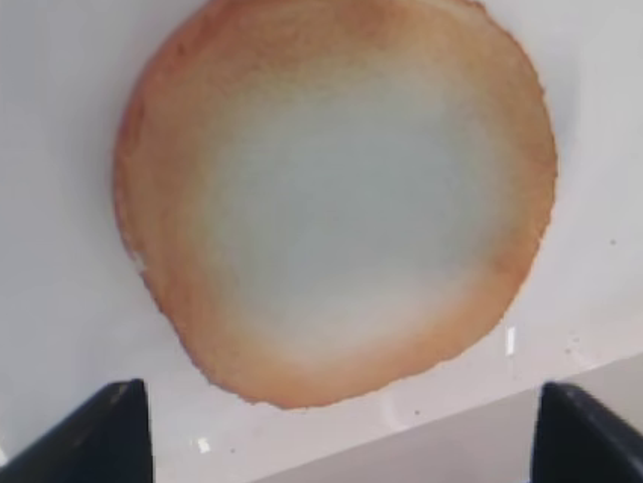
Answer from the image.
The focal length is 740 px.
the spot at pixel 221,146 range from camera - 14 cm
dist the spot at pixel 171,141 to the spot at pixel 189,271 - 3 cm
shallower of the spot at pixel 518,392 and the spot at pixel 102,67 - The spot at pixel 102,67
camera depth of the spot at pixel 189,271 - 15 cm
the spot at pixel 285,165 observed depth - 15 cm
